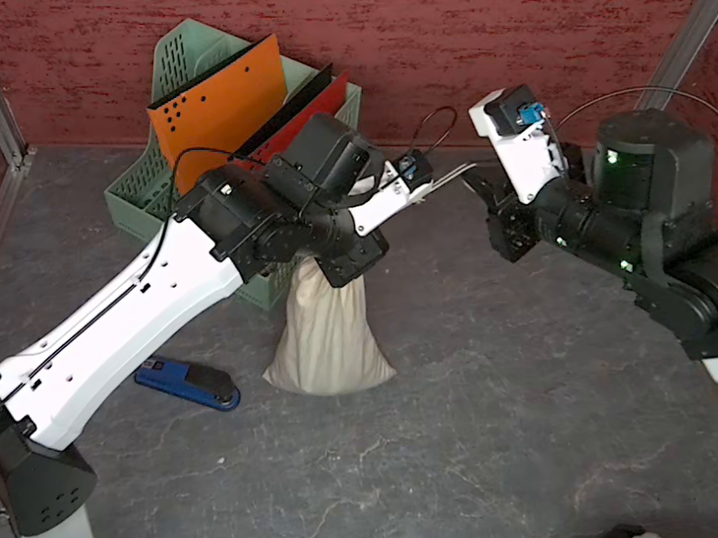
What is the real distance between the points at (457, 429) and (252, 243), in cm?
57.0
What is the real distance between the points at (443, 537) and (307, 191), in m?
0.550
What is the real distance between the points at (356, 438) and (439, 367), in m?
0.170
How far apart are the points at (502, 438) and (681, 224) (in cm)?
55.1
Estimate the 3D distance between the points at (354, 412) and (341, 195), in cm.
47.4
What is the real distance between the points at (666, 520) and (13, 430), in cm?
82.0
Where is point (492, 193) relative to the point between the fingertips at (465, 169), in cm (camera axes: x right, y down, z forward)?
2.0, 2.4, -2.4
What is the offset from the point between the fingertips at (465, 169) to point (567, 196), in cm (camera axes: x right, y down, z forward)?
5.0, 2.9, -11.8
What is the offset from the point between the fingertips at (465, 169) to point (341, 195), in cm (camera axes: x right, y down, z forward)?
-13.0, 2.8, -8.8
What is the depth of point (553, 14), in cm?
104.0
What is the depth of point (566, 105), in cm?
118.6
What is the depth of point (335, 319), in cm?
76.8
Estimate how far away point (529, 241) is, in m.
0.562
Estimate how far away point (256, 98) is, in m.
0.963
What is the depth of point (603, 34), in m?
1.071
